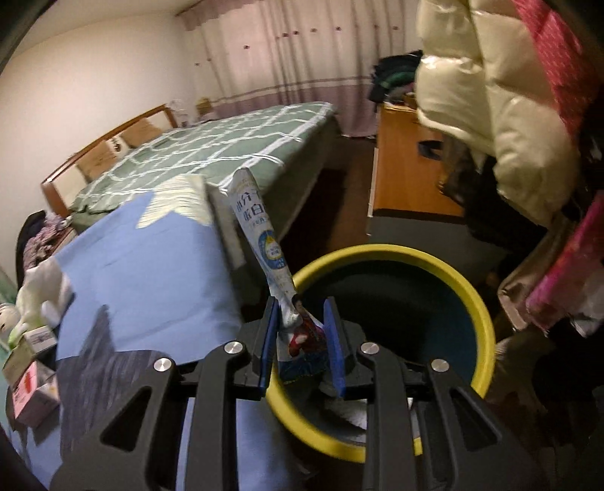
i need the depth for the yellow-rimmed dark bin at (x=445, y=272)

Approximately 0.22 m

i need the depth for the surface at (x=305, y=291)

Approximately 0.26 m

i need the depth for the wooden desk at (x=407, y=181)

Approximately 0.60 m

i need the depth for the flattened white-and-blue wrapper at (x=264, y=242)

Approximately 0.11 m

i need the depth for the surface at (x=214, y=103)

Approximately 2.72 m

i need the depth for the surface at (x=225, y=142)

Approximately 1.27 m

From where this photo was taken, how far away is the surface at (x=340, y=212)?

Approximately 1.65 m

Tell me if the surface at (x=384, y=110) is farther away than the surface at (x=249, y=75). Reply YES or NO.

NO

